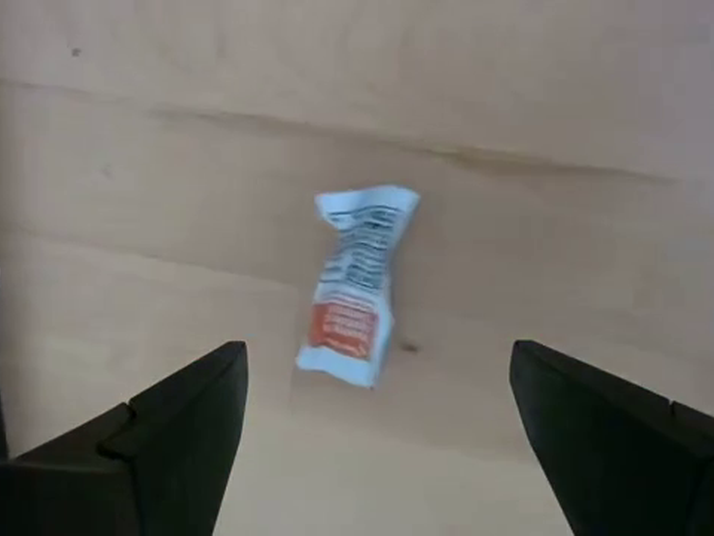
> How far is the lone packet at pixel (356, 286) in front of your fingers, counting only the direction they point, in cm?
4.2
